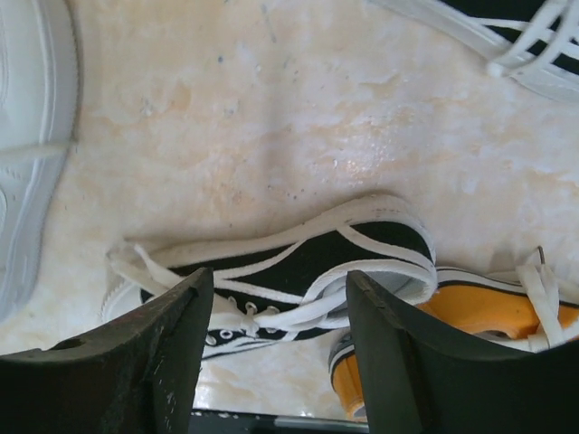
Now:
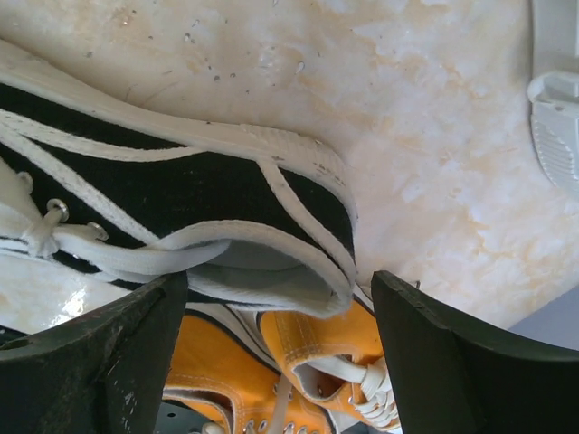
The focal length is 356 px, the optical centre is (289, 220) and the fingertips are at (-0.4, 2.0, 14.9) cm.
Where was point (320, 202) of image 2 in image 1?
[385, 231]
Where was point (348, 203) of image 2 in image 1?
[408, 221]
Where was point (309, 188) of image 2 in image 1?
[374, 227]
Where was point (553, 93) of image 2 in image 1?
[510, 66]
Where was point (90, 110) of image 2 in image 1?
[243, 252]
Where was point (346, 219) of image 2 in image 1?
[410, 232]
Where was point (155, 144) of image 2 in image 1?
[279, 250]
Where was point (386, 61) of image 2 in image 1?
[383, 124]
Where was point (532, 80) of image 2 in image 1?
[487, 68]
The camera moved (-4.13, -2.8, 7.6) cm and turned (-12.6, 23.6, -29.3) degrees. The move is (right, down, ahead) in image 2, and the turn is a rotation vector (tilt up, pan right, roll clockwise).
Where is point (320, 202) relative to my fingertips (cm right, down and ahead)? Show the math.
In image 1: (385, 231)
Lens distortion: small
With the camera's turn undone = (385, 231) rotated by (12.6, -23.6, 29.3) degrees = (244, 163)
Disparity in x = 244 − 320 = -76 px
Pixels from centre = 244 − 289 = -45 px
Depth = (focal length × move right − pixels from centre × move ahead) / disparity = (356 × (-4.13) − (-45) × 7.6) / (-76) = (-1470.28 − (-342)) / (-76) = -1128.28 / (-76) = 14.8 cm
Right of the camera = (x − centre x) × depth / focal length = (320 − 289) × 14.8 / 356 = 1.3 cm
Down from the camera = (y − centre y) × depth / focal length = (202 − 220) × 14.8 / 356 = -0.7 cm
Offset = (right, down, depth) − fingertips = (1.3, -0.7, 14.8) − (-0.4, 2.0, 14.9) = (1.7, -2.7, -0.1) cm
If I closed now, would that point be between the fingertips? no
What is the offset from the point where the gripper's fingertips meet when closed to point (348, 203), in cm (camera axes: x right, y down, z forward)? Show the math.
In image 1: (408, 221)
Lens distortion: small
With the camera's turn undone = (408, 221) rotated by (12.6, -23.6, 29.3) degrees = (268, 166)
Disparity in x = 268 − 348 = -80 px
Pixels from centre = 268 − 289 = -21 px
Depth = (focal length × move right − pixels from centre × move ahead) / disparity = (356 × (-4.13) − (-21) × 7.6) / (-80) = (-1470.28 − (-159.6)) / (-80) = -1310.68 / (-80) = 16.4 cm
Right of the camera = (x − centre x) × depth / focal length = (348 − 289) × 16.4 / 356 = 2.7 cm
Down from the camera = (y − centre y) × depth / focal length = (203 − 220) × 16.4 / 356 = -0.8 cm
Offset = (right, down, depth) − fingertips = (2.7, -0.8, 16.4) − (-0.4, 2.0, 14.9) = (3.1, -2.8, 1.5) cm
If I closed now, would that point be between the fingertips? no
